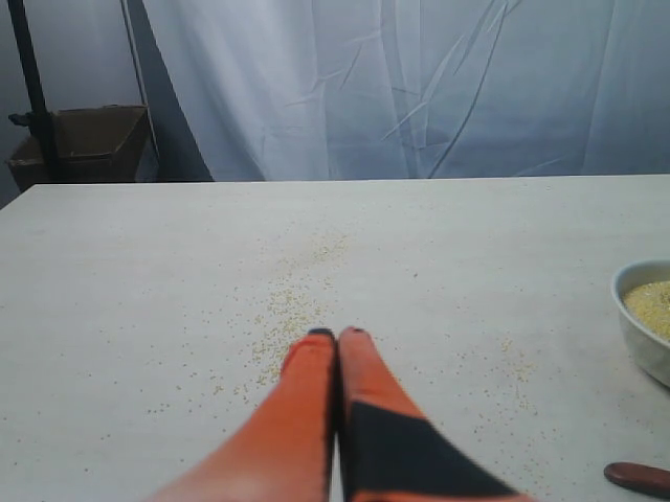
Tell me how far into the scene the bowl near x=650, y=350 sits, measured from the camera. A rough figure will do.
14 inches.
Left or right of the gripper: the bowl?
Right.
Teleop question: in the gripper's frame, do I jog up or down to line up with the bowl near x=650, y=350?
Down.
